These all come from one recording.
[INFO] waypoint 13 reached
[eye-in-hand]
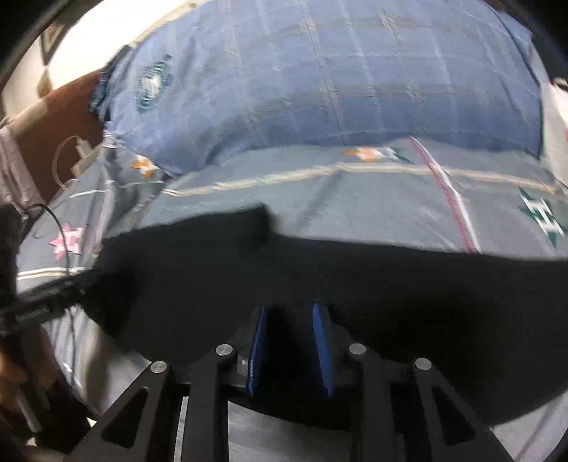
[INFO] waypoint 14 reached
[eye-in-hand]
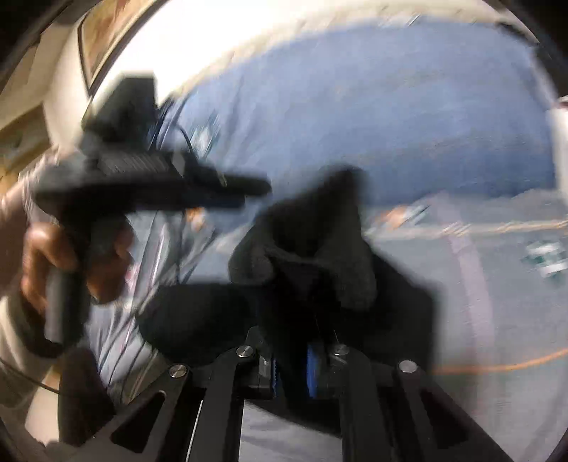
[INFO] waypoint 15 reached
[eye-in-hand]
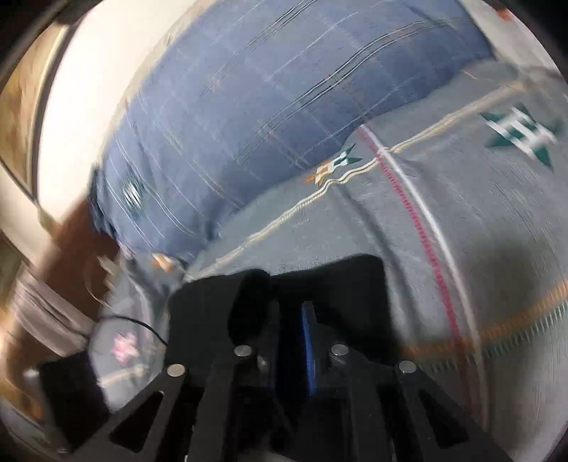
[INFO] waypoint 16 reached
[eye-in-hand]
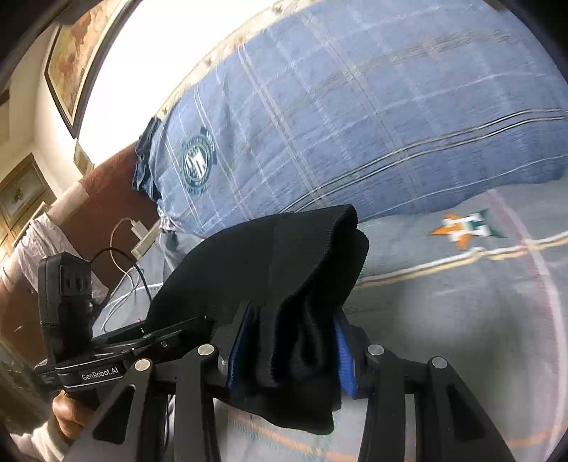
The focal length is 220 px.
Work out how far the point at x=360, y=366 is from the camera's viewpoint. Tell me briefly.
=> Approximately 6.8 cm.
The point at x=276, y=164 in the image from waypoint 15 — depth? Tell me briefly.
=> 40.8 cm, roughly.
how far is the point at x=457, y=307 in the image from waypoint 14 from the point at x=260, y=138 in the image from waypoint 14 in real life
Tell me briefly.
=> ~44.9 cm
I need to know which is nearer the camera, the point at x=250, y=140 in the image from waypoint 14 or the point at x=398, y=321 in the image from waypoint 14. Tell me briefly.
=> The point at x=398, y=321 in the image from waypoint 14, it seems.
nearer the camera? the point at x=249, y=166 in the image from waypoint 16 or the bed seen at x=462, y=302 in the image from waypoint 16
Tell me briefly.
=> It's the bed seen at x=462, y=302 in the image from waypoint 16.
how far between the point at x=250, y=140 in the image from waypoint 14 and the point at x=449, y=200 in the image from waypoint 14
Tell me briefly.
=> roughly 40.1 cm
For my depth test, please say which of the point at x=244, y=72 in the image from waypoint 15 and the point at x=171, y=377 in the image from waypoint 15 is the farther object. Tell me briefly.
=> The point at x=244, y=72 in the image from waypoint 15 lies farther out.
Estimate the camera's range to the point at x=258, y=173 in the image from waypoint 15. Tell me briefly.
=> 42.0 cm.
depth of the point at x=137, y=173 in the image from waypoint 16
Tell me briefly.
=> Maybe 60.3 cm.
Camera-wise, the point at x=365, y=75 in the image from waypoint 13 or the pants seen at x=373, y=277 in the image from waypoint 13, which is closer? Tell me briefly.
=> The pants seen at x=373, y=277 in the image from waypoint 13 is in front.
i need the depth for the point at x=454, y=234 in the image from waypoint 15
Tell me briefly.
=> Estimated at 11.2 cm.
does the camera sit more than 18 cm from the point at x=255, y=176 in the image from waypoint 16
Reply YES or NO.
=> YES
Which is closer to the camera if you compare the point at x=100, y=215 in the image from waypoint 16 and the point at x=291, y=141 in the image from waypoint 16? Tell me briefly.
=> The point at x=291, y=141 in the image from waypoint 16 is closer.
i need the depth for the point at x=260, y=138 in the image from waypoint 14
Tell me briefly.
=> Approximately 42.2 cm.
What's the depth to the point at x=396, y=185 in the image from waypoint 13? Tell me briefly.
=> The point at x=396, y=185 in the image from waypoint 13 sits about 19.7 cm away.
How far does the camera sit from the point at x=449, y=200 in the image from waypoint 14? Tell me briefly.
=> The camera is 26.3 cm from the point at x=449, y=200 in the image from waypoint 14.
